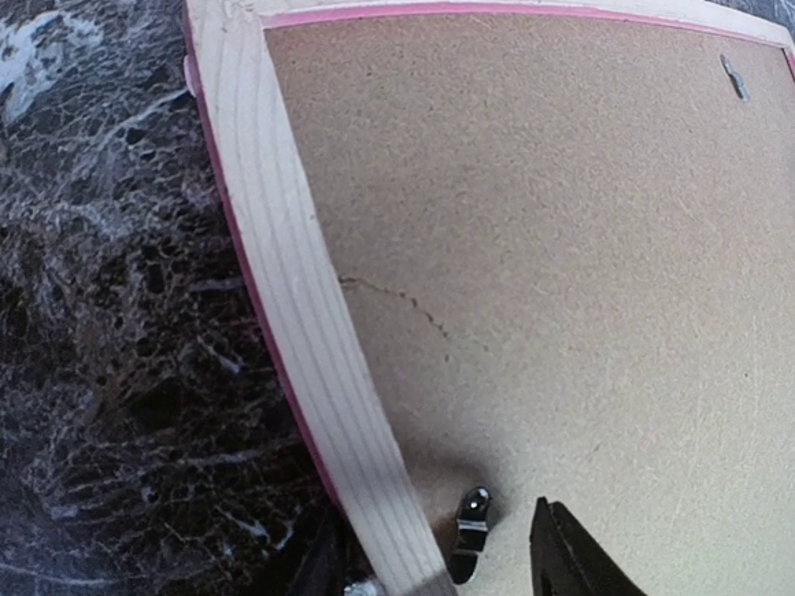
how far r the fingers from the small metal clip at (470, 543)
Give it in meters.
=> approx. 0.017 m
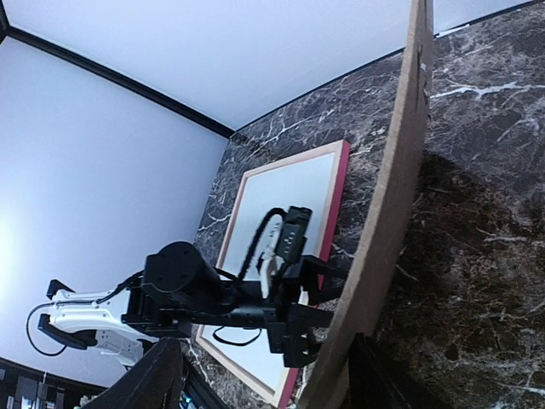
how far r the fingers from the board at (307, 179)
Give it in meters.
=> approx. 0.450 m
